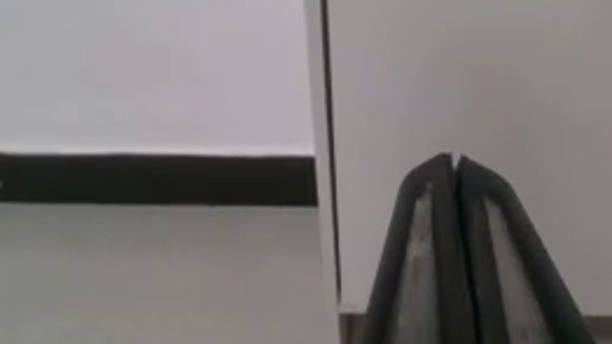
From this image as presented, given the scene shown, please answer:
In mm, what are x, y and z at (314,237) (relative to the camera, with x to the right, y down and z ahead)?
(8, 67, 783)

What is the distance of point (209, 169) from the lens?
79.4 cm

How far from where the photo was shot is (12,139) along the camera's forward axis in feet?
2.618

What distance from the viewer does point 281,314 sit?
722 millimetres

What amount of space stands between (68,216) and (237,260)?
19.2 cm

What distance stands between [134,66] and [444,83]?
39.5 centimetres

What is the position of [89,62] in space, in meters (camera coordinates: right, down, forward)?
(-0.199, -0.101, 0.736)

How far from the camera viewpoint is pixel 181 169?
0.796 meters

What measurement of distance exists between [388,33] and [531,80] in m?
0.085

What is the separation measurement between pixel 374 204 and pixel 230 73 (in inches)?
11.61

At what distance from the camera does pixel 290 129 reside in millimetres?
764

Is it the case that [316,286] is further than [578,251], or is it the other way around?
[316,286]

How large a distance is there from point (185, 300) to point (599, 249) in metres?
0.402

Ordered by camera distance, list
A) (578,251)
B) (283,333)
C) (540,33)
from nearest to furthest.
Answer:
1. (540,33)
2. (578,251)
3. (283,333)

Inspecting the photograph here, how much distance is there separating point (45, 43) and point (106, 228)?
0.644 feet

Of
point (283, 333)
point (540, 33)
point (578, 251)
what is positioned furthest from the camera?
point (283, 333)

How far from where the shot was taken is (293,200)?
805 millimetres

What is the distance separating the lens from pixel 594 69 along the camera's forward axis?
1.345 feet

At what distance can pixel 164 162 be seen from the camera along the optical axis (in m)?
0.794

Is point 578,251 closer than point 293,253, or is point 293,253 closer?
point 578,251

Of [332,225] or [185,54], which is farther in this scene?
[185,54]

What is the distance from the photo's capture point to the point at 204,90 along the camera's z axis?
2.445 ft

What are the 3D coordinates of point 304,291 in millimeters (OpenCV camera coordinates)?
(-1, 116, 739)
